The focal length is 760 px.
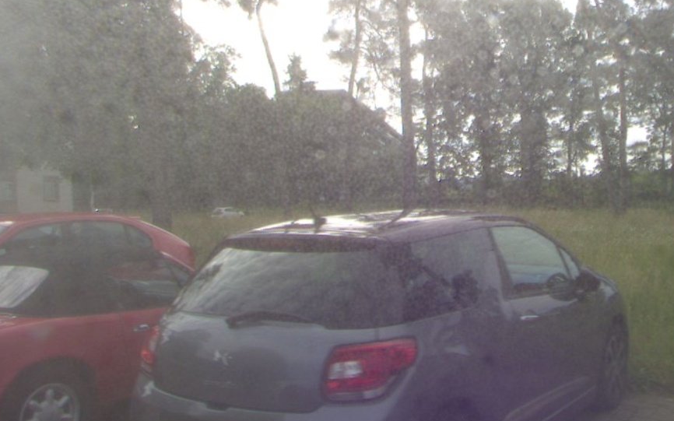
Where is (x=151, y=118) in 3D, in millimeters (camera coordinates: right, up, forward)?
(-4267, 2057, 18466)

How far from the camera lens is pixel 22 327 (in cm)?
481

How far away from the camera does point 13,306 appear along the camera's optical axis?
5.14 meters

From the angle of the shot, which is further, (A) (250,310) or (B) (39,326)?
(B) (39,326)

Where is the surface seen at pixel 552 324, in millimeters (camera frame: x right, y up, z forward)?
(1236, -627, 4249)

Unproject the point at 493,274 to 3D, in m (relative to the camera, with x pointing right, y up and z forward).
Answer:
(0.82, -0.32, 3.92)

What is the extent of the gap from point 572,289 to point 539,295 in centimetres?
35

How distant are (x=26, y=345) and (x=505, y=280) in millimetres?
2845

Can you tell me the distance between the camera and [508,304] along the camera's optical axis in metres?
3.94

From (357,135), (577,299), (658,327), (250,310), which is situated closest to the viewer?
(250,310)

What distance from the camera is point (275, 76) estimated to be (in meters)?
45.1

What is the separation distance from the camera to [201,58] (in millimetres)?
17244

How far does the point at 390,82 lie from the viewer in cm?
6083

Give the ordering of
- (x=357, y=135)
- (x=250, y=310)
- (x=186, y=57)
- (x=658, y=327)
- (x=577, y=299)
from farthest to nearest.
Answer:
(x=357, y=135) > (x=186, y=57) > (x=658, y=327) > (x=577, y=299) > (x=250, y=310)

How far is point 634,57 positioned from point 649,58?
1.07m

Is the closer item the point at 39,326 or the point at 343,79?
the point at 39,326

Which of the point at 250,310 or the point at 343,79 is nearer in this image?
the point at 250,310

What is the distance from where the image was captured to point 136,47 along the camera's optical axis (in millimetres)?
19600

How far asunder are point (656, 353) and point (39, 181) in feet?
228

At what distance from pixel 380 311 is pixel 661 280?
6.82 m

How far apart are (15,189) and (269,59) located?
33.0 m

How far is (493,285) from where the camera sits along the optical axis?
3908 millimetres

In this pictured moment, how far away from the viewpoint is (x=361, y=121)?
5894 centimetres
